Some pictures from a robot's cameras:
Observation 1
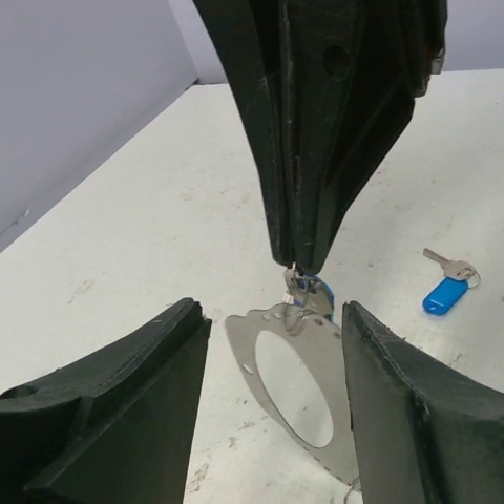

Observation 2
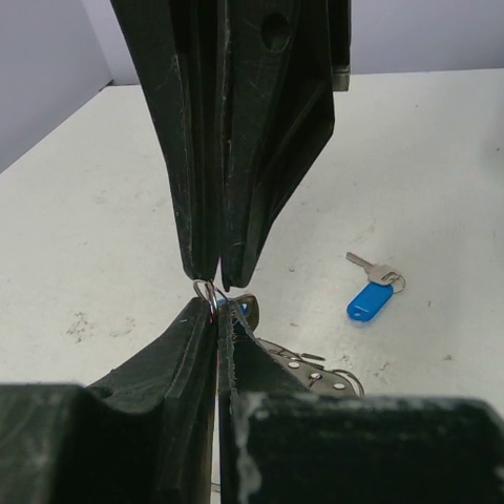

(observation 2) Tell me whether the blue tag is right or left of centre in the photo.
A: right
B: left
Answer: A
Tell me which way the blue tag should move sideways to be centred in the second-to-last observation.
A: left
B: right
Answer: A
